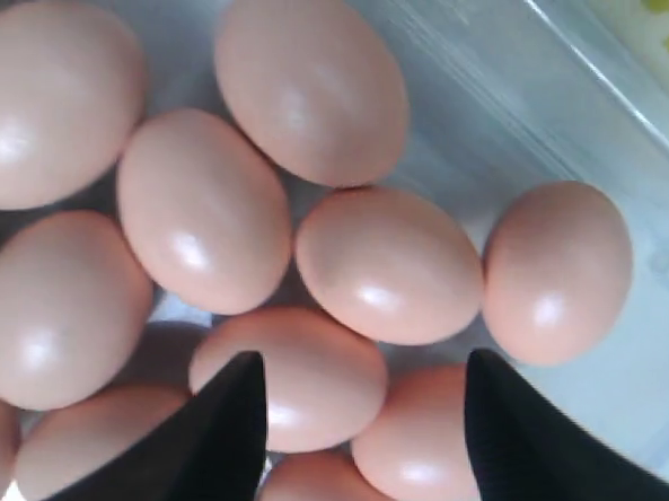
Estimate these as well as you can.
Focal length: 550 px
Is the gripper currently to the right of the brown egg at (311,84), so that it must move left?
Yes.
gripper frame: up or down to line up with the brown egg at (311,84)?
Shift up.
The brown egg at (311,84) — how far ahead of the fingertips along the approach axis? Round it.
Looks like 3 cm.
